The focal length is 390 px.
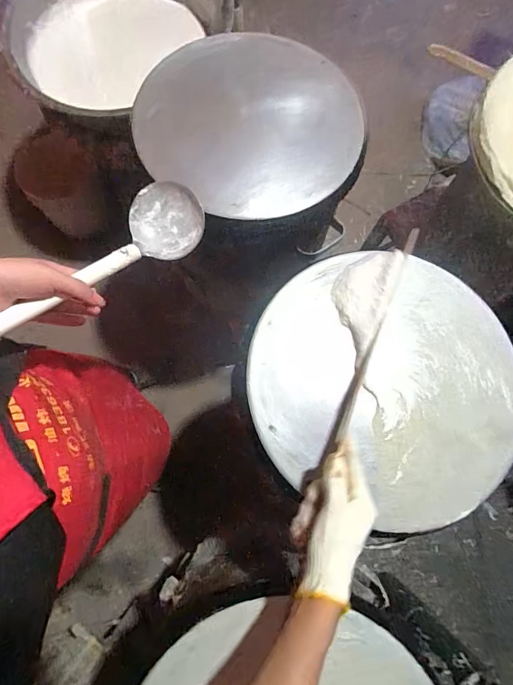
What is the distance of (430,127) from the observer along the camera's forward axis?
5.163ft

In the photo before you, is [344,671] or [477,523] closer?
[344,671]

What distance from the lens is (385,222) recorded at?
1021 mm

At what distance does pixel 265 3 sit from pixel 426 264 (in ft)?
6.355

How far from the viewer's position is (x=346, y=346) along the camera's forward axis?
1.806 feet

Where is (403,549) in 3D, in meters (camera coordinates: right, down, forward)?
(0.460, 0.643, 1.248)

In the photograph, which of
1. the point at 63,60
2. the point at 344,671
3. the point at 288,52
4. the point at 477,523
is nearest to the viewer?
the point at 344,671

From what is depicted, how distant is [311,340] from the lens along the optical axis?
55.1cm

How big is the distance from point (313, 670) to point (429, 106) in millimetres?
1878

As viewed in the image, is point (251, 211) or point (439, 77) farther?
point (439, 77)

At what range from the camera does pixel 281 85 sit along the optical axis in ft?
2.091

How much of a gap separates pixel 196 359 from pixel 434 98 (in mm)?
1431

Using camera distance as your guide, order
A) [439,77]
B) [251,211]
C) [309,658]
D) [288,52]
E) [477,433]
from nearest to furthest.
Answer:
[309,658]
[477,433]
[251,211]
[288,52]
[439,77]

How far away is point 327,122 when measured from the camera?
0.636 m

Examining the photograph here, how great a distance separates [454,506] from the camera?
1.642 feet

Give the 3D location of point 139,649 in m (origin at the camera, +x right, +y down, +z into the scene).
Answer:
(-0.140, 0.365, 0.479)

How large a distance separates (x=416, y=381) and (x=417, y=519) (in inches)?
6.77

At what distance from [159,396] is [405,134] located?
144.0cm

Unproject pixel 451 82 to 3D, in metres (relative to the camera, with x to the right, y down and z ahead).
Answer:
(0.803, -1.069, 1.591)

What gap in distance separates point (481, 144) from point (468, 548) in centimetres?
120.3

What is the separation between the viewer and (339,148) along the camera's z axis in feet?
2.065

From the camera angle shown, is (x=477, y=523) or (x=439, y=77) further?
(x=439, y=77)

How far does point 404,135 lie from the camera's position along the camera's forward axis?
161.1 cm
